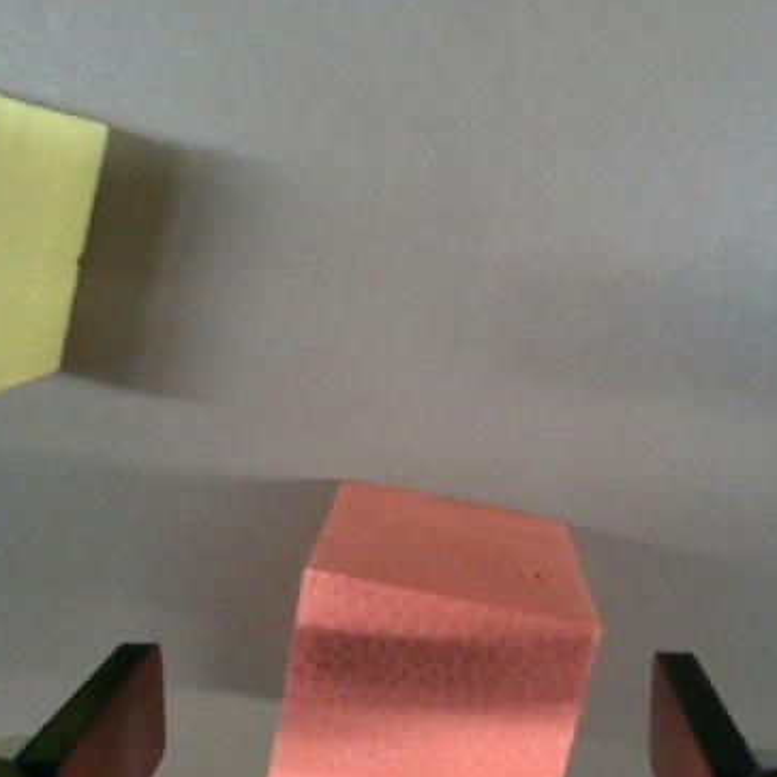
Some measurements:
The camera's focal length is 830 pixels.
[request] distance left right from fingers to the orange-pink block at <431, 694>, in centimeters? Leave out the unit. Positive means right.
[reply] 0.5
